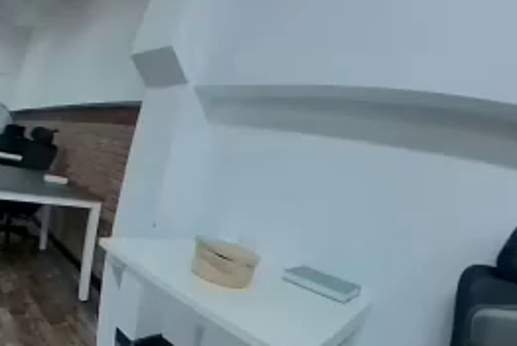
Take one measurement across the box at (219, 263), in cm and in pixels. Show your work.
Real size: about 18.2 cm
Opposite edges: (194, 259), (254, 270)
Size in pixels = sqrt((254 - 194)^2 + (270 - 259)^2) = 61 px
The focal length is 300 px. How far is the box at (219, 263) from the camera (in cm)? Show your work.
Distance from the camera = focal length * real size / size in pixels = 300 * 18.2 / 61 = 89.5 cm
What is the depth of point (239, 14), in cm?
130.9
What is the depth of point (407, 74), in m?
0.881
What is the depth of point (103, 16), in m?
2.387
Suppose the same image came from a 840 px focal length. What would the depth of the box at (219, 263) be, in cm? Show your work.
Distance from the camera = focal length * real size / size in pixels = 840 * 18.2 / 61 = 250.6 cm
